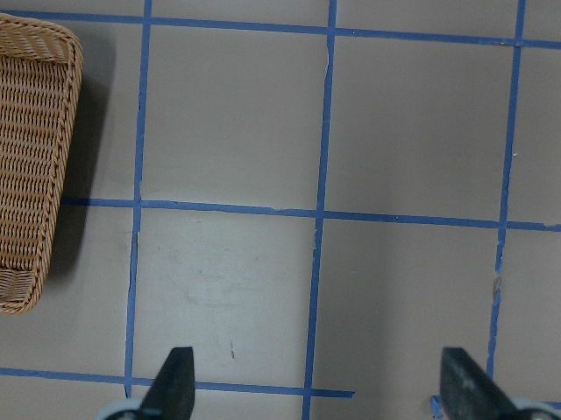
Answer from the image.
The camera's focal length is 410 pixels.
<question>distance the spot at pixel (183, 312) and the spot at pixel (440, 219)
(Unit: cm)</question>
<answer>36.3 cm or so.</answer>
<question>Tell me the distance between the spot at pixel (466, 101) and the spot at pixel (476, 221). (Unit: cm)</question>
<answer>I'd say 15.9 cm.</answer>
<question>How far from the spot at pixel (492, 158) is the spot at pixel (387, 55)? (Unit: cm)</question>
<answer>I get 19.4 cm.</answer>
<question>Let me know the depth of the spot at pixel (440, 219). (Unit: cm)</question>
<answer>Roughly 53.6 cm from the viewpoint.</answer>
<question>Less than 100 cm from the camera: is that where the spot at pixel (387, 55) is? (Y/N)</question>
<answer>Y</answer>
